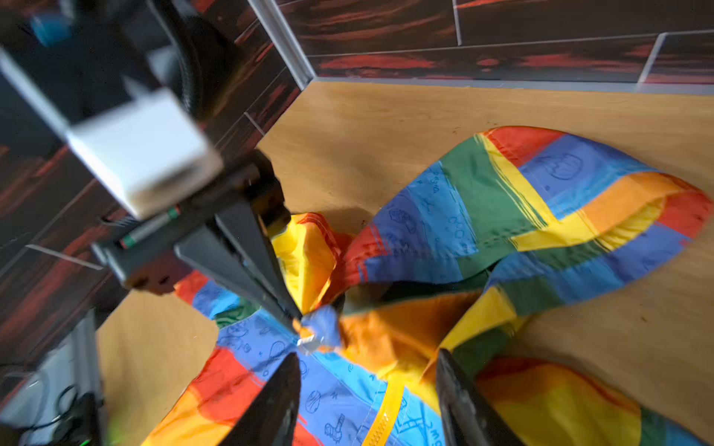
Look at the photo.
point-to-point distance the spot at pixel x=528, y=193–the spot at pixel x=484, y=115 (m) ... 0.172
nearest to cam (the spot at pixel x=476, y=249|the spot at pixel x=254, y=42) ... spot at pixel x=476, y=249
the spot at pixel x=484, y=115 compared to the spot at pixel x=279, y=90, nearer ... spot at pixel x=484, y=115
